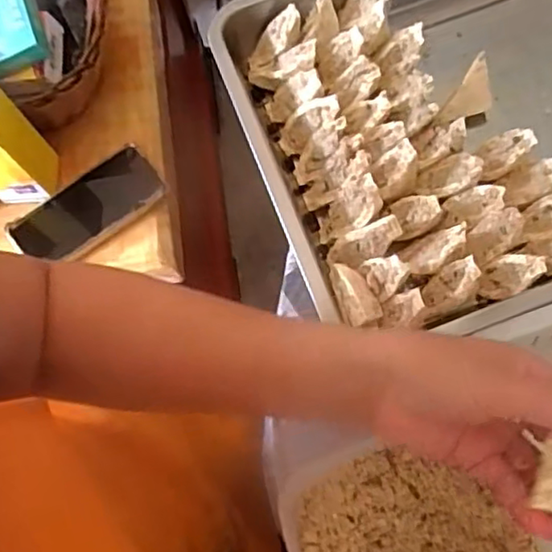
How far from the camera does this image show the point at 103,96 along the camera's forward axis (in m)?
0.78

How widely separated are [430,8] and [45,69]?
0.38 metres

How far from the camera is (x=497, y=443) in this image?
12.17 inches

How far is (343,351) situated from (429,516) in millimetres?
143

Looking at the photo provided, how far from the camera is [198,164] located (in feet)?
4.49

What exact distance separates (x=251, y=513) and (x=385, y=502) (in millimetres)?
149

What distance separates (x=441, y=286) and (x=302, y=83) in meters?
0.20

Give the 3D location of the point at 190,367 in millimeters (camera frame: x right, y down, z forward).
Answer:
(-44, 52, 335)

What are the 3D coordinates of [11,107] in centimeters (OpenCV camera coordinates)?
(-25.4, -16.2, 66.1)

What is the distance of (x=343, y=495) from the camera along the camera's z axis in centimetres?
35.7

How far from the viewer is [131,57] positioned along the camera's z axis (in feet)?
2.56

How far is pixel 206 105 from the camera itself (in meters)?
1.39

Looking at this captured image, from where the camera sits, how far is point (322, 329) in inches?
12.69

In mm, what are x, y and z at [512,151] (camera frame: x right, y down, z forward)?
(186, -95, 458)

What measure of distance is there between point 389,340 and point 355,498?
4.45 inches

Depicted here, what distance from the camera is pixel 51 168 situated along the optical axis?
69.6 centimetres

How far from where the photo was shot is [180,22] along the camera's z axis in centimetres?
138.0
